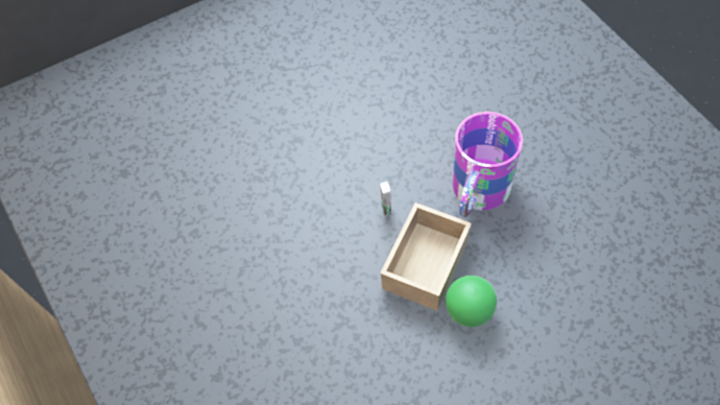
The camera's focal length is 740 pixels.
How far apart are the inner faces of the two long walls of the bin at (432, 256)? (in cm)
6.1cm
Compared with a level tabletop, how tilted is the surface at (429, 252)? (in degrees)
0 degrees
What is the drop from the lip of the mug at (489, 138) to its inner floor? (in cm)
9.0cm
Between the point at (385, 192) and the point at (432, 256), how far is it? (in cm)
9.3cm
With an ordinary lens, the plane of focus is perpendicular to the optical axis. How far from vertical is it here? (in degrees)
59 degrees
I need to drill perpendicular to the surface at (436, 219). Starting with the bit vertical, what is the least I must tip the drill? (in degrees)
89 degrees
